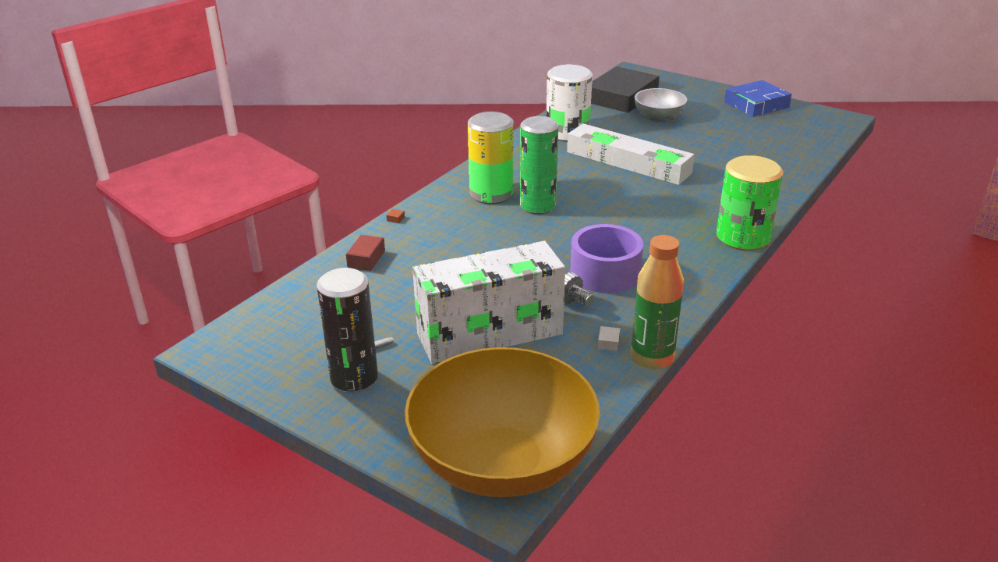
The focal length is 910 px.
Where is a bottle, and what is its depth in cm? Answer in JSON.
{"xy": [657, 305], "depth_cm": 98.1}
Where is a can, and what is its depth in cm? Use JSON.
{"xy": [348, 329], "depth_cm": 94.7}
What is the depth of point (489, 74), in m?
3.840
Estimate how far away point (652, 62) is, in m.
3.807
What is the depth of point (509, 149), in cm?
131.3
